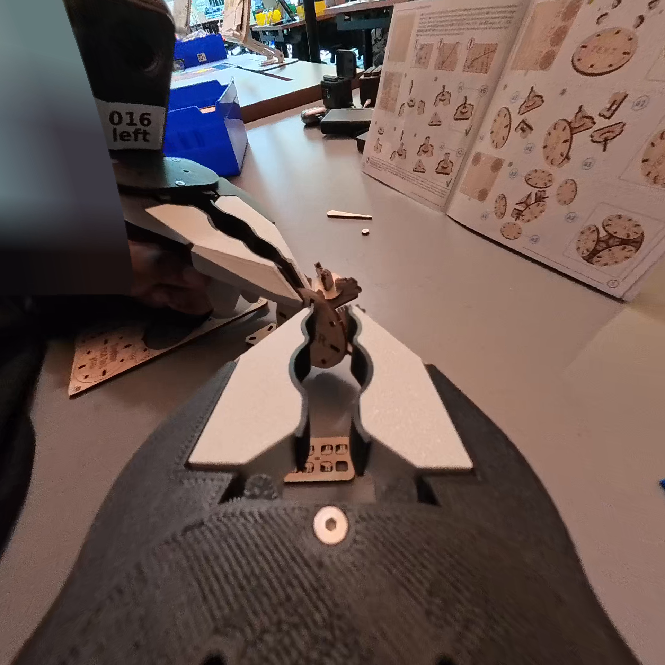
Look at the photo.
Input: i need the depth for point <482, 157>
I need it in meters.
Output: Its depth is about 0.271m.
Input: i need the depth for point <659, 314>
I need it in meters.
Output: Its depth is about 0.202m.
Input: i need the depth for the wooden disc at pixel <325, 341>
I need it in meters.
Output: Its depth is about 0.162m.
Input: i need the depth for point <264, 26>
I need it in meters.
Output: Its depth is about 3.297m.
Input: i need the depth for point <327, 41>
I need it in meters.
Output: Its depth is about 2.617m.
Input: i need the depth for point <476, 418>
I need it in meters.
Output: Its depth is about 0.075m.
